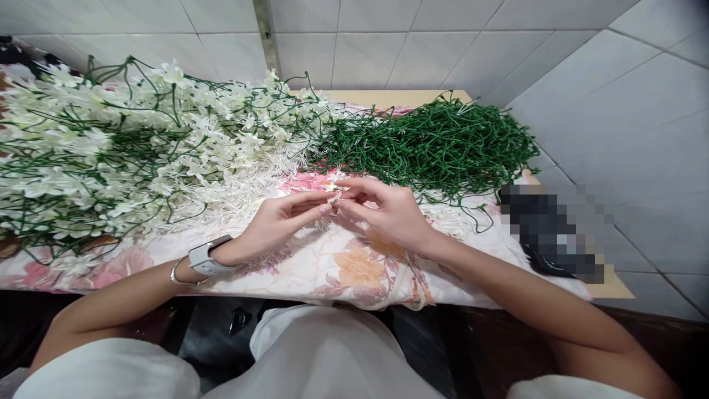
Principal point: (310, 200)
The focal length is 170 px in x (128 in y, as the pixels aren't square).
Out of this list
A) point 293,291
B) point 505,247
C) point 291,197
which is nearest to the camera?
point 291,197

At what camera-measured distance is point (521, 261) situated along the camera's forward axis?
24.2cm

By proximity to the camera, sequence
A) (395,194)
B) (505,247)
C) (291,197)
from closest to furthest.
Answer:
(395,194) < (291,197) < (505,247)

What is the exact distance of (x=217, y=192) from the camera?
10.02 inches

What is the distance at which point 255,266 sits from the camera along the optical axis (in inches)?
9.41

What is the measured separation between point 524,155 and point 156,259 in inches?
24.65

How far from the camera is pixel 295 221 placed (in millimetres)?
182

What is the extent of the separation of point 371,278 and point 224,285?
7.61 inches

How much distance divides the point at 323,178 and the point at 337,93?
822mm

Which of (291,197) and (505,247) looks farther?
(505,247)

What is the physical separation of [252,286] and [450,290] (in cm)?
25.3

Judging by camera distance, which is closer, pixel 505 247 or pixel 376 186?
pixel 376 186

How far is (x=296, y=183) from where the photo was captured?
0.308 meters

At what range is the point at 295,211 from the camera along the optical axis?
0.221 meters

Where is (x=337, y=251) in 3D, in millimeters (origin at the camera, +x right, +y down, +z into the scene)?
(38, 96, 245)

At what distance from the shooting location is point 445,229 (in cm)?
25.9

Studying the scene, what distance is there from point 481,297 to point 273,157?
0.392 metres

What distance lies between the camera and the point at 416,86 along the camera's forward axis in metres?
0.476

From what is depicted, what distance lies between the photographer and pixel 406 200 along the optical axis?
0.168m

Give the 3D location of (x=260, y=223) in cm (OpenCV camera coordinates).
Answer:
(-5.2, 3.2, 18.0)

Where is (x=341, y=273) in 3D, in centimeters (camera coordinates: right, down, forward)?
(4.2, 13.0, 23.1)

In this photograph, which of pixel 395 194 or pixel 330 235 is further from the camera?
pixel 330 235

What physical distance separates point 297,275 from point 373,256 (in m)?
0.110
